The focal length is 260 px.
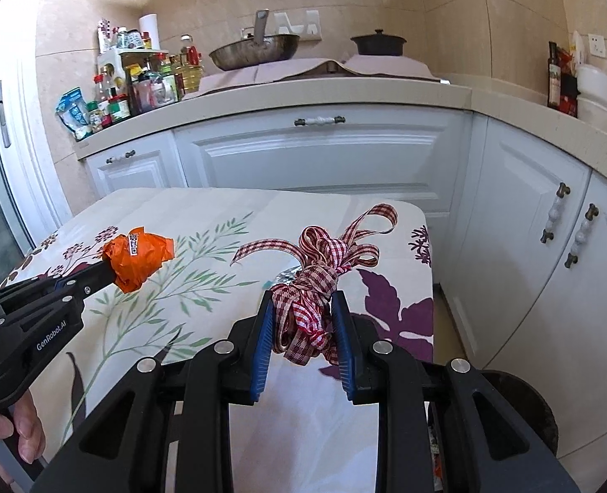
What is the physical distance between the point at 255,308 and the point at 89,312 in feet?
0.70

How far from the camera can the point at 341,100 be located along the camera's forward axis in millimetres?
514

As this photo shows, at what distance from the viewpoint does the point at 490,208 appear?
518 millimetres

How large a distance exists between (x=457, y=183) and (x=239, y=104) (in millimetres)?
625

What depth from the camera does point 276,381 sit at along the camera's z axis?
6.56 inches

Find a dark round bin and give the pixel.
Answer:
[522, 404]

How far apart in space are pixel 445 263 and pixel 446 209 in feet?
0.72

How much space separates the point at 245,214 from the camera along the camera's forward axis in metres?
0.37

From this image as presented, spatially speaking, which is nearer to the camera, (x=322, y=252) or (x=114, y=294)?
(x=322, y=252)

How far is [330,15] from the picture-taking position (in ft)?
2.48

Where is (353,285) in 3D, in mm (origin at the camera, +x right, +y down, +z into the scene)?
(47, 37, 237)

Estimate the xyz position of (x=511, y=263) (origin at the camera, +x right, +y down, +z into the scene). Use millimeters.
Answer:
(468, 46, 442)

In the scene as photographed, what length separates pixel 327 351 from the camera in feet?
0.35

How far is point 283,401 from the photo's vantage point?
15.3 centimetres

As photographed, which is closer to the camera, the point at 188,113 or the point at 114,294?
the point at 114,294

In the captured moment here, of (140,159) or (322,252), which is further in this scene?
(140,159)

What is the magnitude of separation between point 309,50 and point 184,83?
1.750 ft

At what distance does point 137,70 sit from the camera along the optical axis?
627 mm
